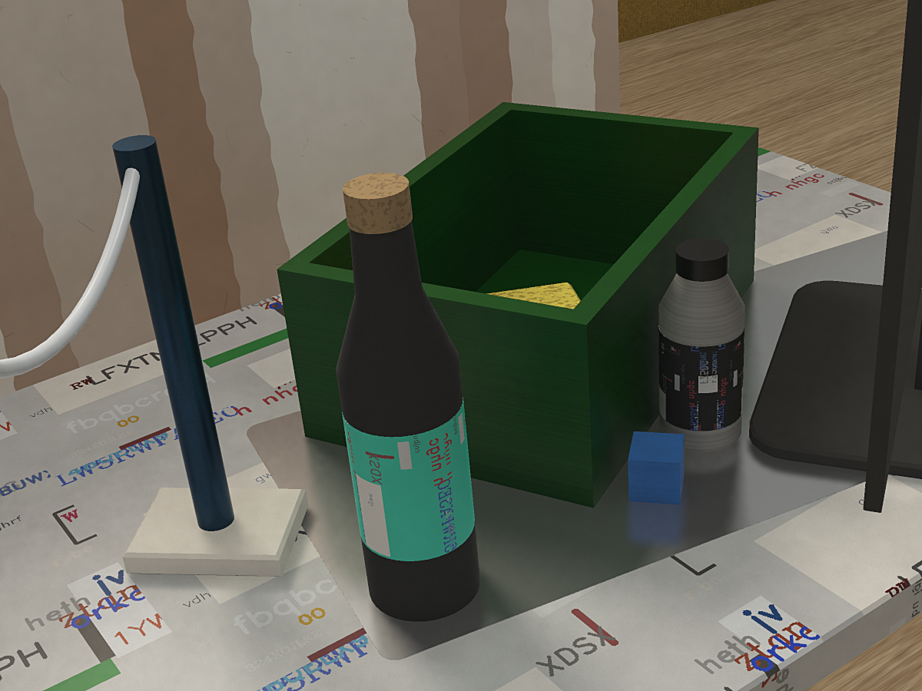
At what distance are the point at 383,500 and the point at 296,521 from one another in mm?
118

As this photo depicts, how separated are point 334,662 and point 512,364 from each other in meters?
0.188

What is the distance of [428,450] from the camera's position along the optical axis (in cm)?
62.7

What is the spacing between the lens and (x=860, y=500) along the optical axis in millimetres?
734

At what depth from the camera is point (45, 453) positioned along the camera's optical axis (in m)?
0.846

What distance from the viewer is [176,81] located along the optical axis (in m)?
1.068

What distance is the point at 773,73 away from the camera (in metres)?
3.887

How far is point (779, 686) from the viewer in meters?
0.635

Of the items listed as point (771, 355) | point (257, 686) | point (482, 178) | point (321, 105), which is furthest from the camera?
point (321, 105)

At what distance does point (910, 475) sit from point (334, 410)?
0.343m

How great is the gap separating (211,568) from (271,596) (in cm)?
4.0

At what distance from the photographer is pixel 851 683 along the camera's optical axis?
1.748 metres

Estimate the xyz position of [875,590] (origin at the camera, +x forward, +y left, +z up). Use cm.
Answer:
(66.9, -21.2, -12.6)

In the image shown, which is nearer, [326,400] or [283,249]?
[326,400]

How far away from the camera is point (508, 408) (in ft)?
2.438

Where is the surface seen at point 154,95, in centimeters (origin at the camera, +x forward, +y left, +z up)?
(106.2, 24.8, 20.3)

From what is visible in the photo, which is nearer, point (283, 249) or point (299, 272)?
point (299, 272)
